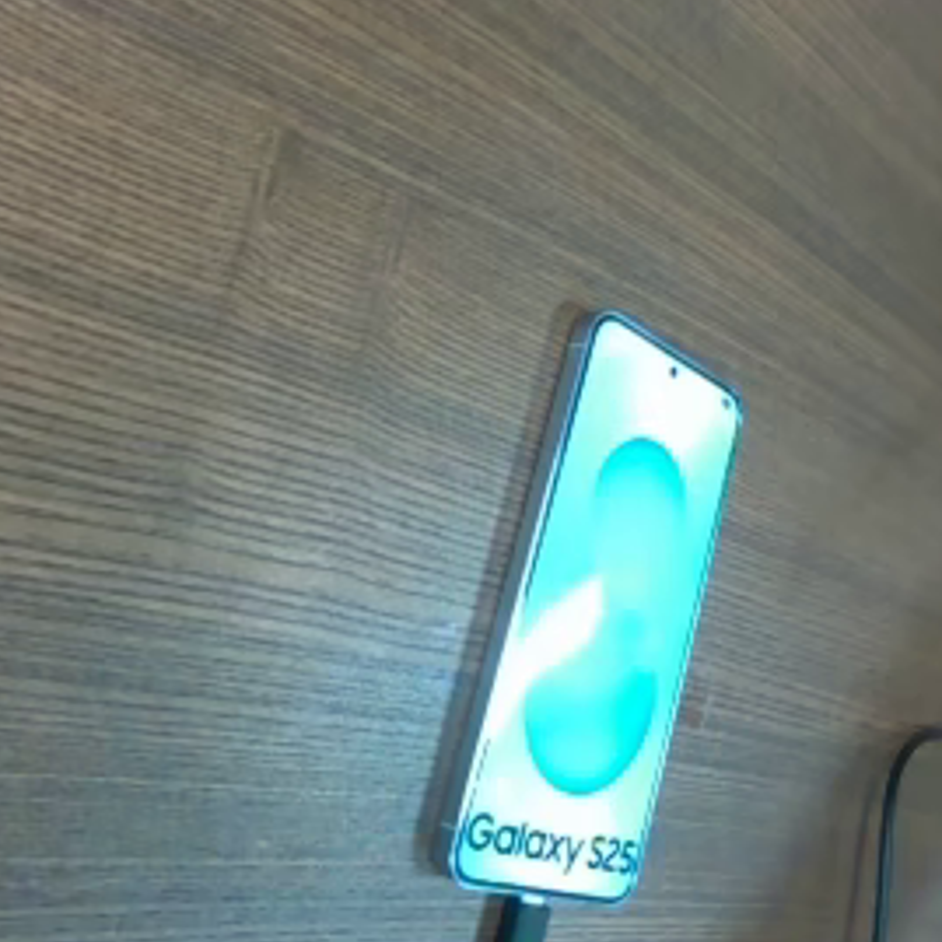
| max dimension of the phone | 0.146 metres |
| the phone camera depth | 0.304 metres |
